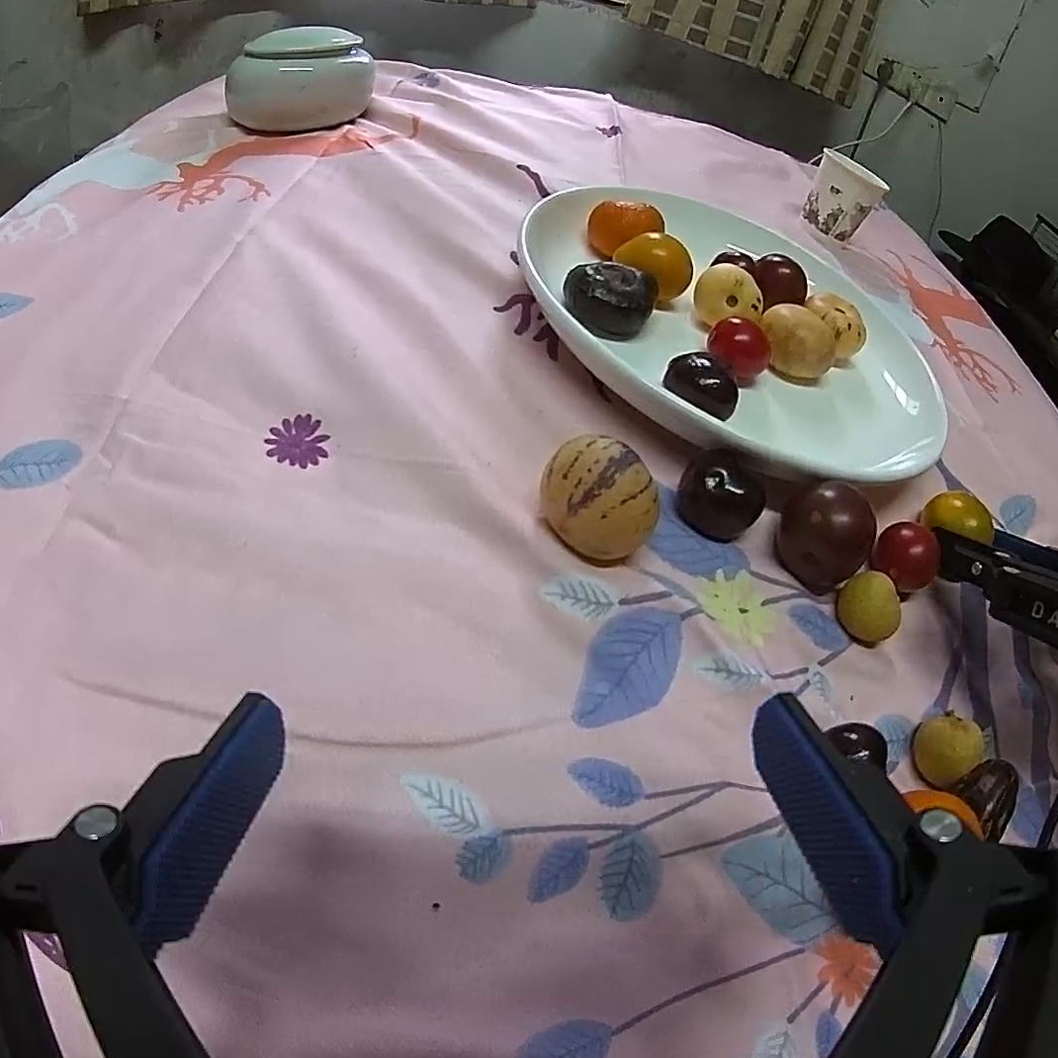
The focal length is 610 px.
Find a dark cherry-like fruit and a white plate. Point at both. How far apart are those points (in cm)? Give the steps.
Dark cherry-like fruit: pixel (722, 499), depth ≈ 21.5 cm
White plate: pixel (870, 423), depth ≈ 29.2 cm
Offset across the image ≈ 12.9 cm
Depth offset = 29.2 - 21.5 = 7.7 cm
Straight-line distance = √(offset across the image² + depth offset²) = √(12.9² + 7.7²) = 15.0 cm
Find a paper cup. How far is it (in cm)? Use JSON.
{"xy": [848, 191], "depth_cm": 42.9}
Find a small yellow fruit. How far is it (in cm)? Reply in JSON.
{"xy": [870, 601], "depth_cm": 19.9}
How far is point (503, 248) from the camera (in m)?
0.33
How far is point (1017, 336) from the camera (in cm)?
88.6
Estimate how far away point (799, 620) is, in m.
0.21
